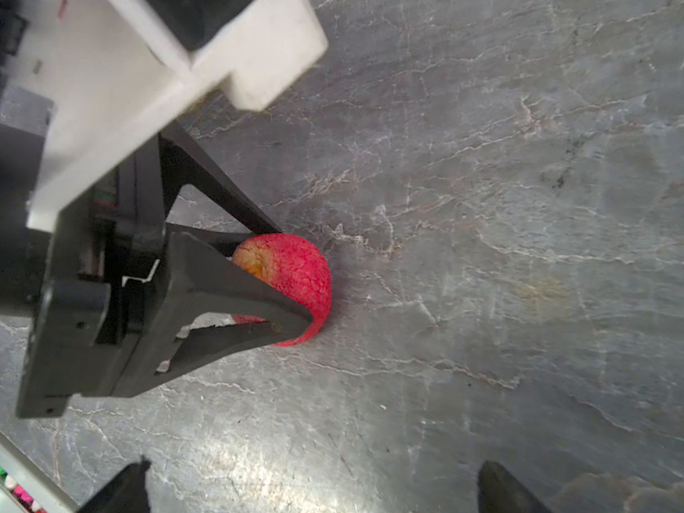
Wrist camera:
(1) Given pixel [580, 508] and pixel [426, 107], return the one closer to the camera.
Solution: The nearer to the camera, of pixel [580, 508] and pixel [426, 107], is pixel [580, 508].
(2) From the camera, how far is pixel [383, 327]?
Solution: Judging by eye, pixel [383, 327] is 191 millimetres from the camera.
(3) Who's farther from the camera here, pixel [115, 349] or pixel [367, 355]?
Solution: Given pixel [115, 349] and pixel [367, 355], the farther one from the lens is pixel [367, 355].
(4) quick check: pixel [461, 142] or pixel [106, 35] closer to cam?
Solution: Of pixel [461, 142] and pixel [106, 35], the lower depth value goes to pixel [106, 35].
